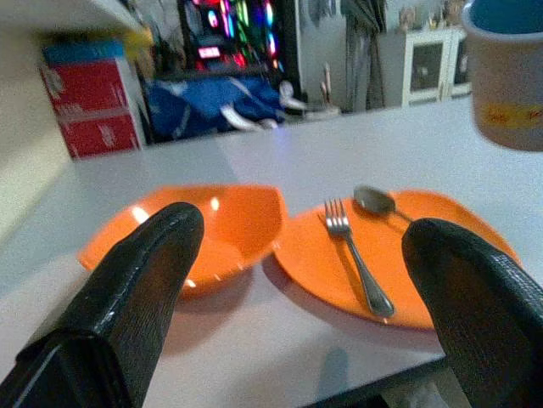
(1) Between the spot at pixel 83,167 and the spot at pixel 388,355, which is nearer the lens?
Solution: spot at pixel 388,355
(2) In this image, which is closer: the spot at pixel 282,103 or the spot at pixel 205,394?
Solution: spot at pixel 205,394
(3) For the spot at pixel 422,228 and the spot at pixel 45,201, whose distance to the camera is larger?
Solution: spot at pixel 45,201
